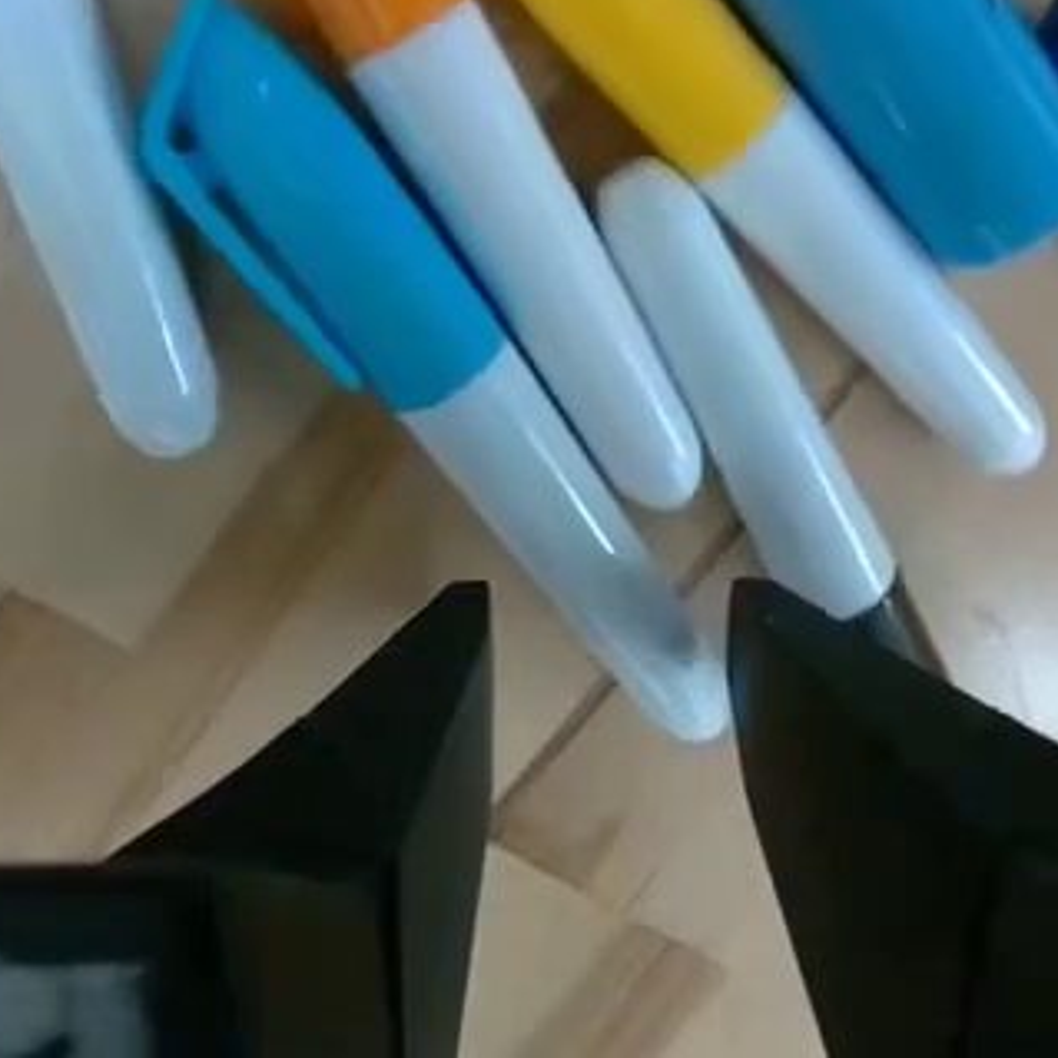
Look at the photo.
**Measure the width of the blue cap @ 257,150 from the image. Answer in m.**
0.015 m

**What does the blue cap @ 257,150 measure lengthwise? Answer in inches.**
1.4 in

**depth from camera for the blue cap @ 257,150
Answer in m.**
0.085 m

